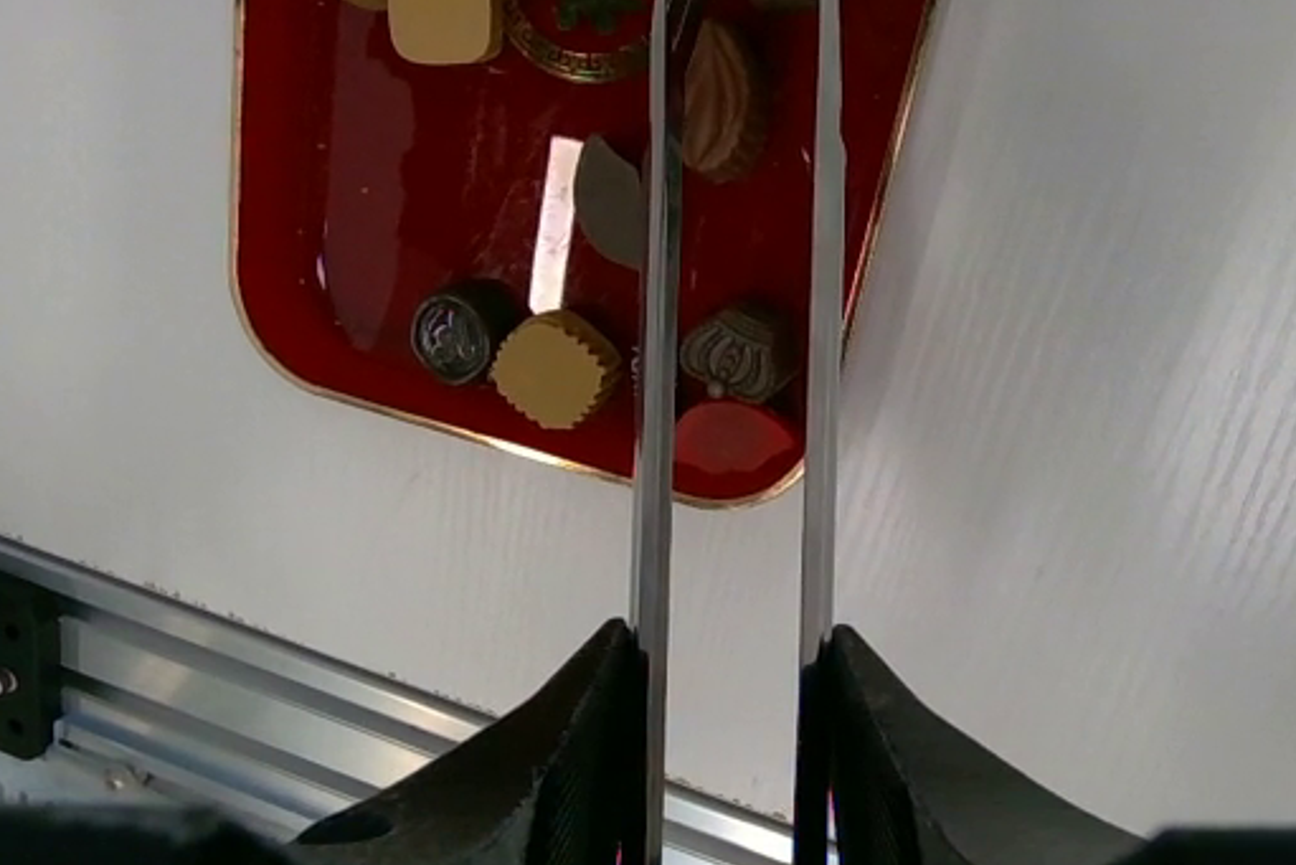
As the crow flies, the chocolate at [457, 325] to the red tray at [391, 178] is 0.05 m.
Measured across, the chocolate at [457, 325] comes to 0.02 m.
